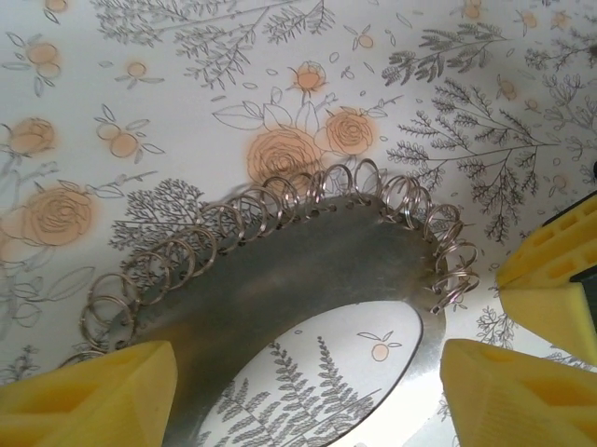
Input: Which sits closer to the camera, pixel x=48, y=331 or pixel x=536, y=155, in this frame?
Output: Pixel x=48, y=331.
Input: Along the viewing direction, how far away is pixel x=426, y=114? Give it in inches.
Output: 8.5 inches.
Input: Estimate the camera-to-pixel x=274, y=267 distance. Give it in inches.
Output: 6.8 inches.
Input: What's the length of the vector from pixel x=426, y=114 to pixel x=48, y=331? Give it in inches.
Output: 8.6 inches.
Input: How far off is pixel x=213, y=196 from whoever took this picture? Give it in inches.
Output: 6.9 inches.
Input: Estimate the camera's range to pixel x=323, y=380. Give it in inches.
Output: 6.4 inches.
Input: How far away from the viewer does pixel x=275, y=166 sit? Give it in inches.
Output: 7.3 inches.
